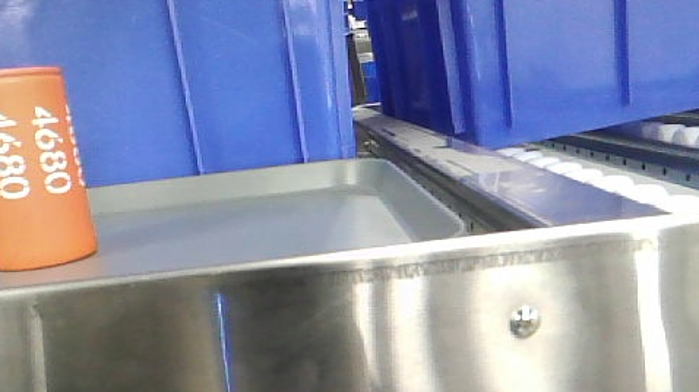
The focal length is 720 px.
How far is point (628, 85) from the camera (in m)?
0.602
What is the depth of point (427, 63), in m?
0.658
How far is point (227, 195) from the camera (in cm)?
44.7
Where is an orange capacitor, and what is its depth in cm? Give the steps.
Position in the image: (22, 167)
Edges: (2, 69), (43, 267)
Apparent span = sqrt((43 - 2)^2 + (267 - 69)^2) = 202 px
Actual span ≈ 8.1 cm
Distance from the camera = focal length * actual span / apparent span = 720 * 8.1 / 202 = 28.9 cm
